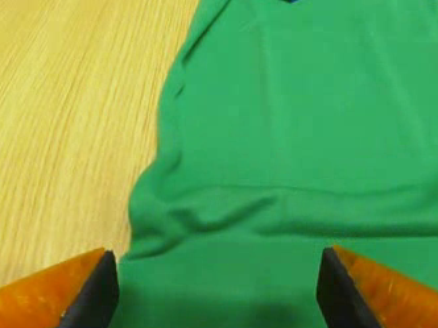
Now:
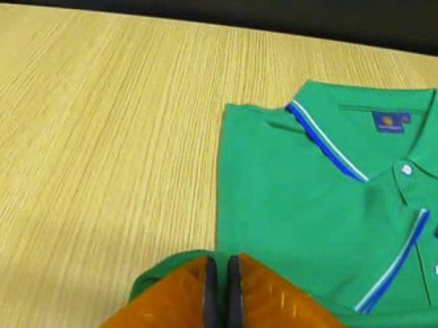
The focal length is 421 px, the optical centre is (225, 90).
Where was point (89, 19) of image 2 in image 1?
out of view
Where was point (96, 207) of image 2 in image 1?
out of view
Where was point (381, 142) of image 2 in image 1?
out of view
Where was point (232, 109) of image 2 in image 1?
out of view
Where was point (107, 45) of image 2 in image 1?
out of view
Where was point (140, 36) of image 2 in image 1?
out of view
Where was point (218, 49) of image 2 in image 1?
out of view
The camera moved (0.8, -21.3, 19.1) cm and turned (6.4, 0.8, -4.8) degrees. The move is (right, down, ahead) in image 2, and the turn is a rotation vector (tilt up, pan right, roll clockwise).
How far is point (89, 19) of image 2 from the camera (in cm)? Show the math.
Same point in image 1: out of view, so can't triangulate
Depth by eye ≈ 44.0 cm
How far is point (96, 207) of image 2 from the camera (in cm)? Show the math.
Same point in image 1: out of view, so can't triangulate
Depth by eye ≈ 24.8 cm
